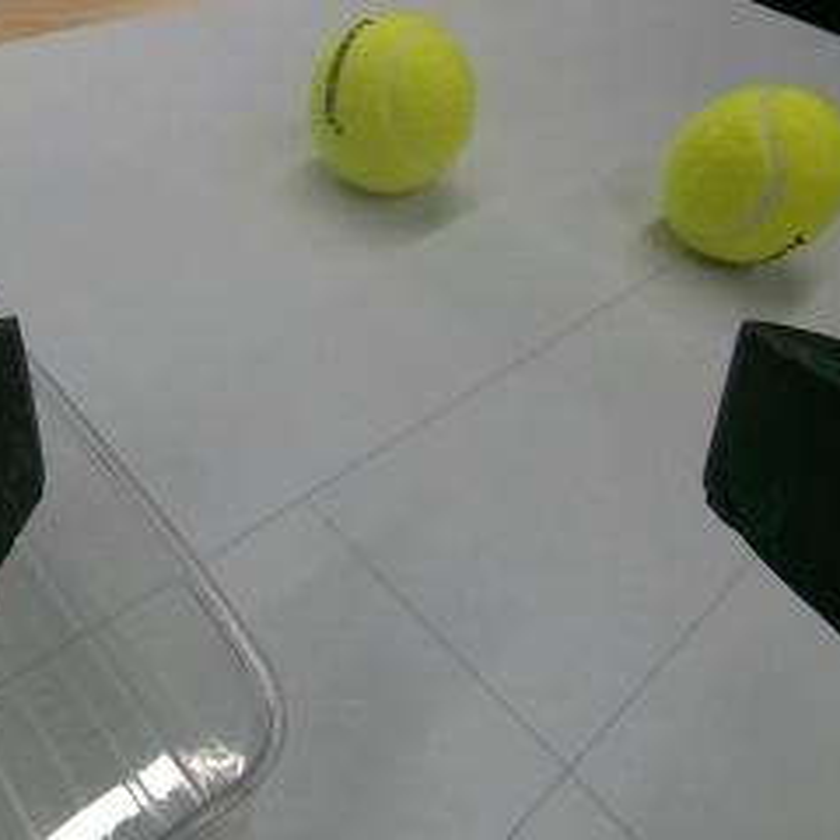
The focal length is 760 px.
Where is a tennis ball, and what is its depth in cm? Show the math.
Pixel: (761, 166)
Edge pixels: (761, 85), (761, 260)
Span in the image = 260 − 85 = 175 px
True span ≈ 6.4 cm
Distance from the camera = focal length × true span ÷ span in the image = 760 × 6.4 ÷ 175 = 27.8 cm
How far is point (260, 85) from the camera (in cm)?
36.8
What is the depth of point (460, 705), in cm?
17.0
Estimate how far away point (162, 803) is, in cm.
14.8
